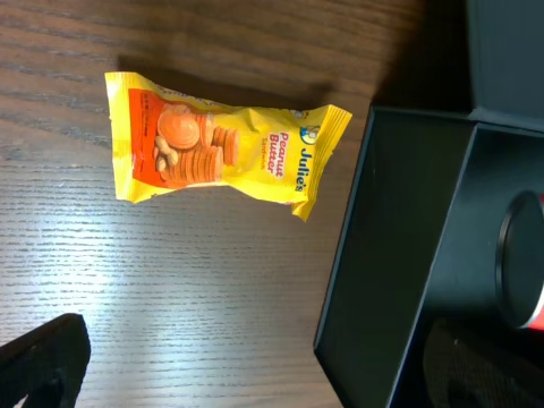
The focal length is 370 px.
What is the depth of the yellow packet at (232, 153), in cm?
19.4
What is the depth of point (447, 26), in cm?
22.3
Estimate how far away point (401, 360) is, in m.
0.185
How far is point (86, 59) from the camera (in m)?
0.184
